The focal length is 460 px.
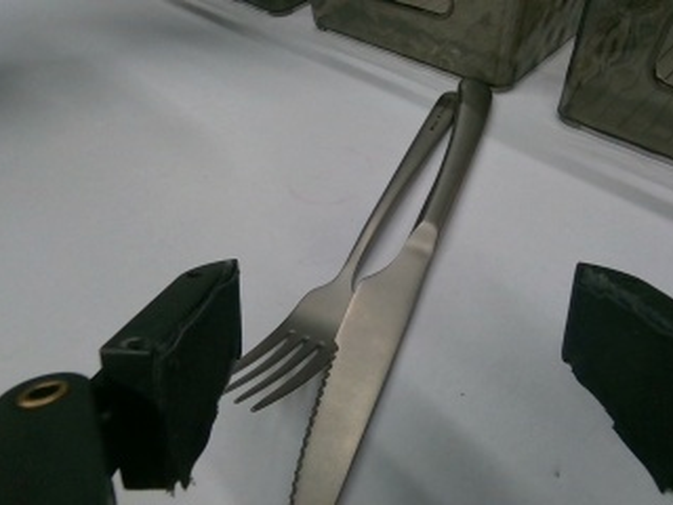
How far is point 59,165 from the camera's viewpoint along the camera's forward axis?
0.801ft

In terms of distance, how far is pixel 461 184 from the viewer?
0.19 metres

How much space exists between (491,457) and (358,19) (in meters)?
0.25

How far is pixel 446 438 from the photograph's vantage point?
0.426 feet

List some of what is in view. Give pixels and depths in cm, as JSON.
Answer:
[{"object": "steel fork", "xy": [333, 310], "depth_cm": 16.3}]

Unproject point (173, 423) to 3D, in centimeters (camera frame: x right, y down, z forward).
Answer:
(-2.3, 2.4, 6.4)

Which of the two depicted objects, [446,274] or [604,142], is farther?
[604,142]

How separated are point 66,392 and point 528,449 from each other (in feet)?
0.38

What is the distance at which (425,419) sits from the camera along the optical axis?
13.4 cm

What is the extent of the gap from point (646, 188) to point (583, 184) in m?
0.02

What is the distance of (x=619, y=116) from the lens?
19.0 centimetres

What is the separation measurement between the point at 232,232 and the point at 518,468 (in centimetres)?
13.7

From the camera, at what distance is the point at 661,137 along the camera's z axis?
0.597 feet

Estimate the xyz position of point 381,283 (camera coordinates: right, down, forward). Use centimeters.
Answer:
(1.7, 1.1, 16.7)

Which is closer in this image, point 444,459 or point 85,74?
point 444,459

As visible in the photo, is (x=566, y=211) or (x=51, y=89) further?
(x=51, y=89)

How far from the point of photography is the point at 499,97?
0.23 meters

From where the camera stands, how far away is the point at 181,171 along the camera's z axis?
8.92 inches
